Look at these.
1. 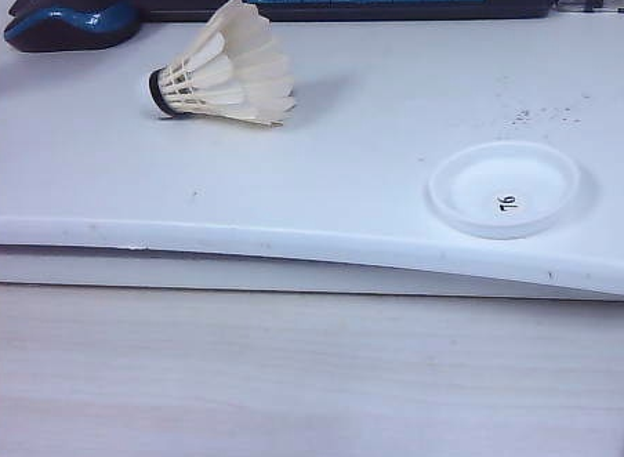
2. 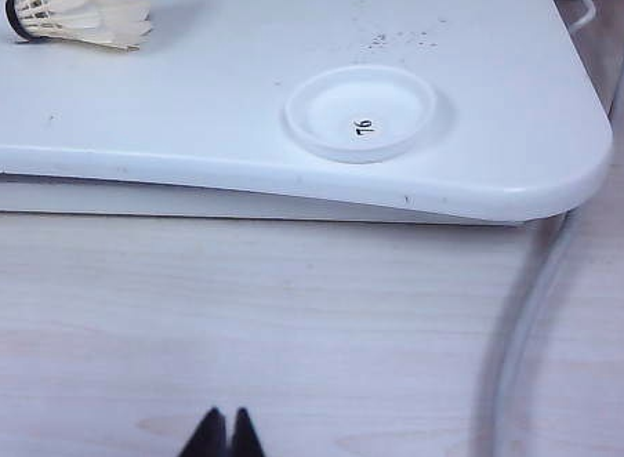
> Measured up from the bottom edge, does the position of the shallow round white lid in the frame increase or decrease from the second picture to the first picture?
decrease
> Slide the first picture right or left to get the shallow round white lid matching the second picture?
left
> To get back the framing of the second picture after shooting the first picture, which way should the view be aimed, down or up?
down
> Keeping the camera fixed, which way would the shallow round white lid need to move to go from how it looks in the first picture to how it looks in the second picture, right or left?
left
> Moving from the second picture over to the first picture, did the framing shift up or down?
up
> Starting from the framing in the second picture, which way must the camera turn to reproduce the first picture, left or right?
left
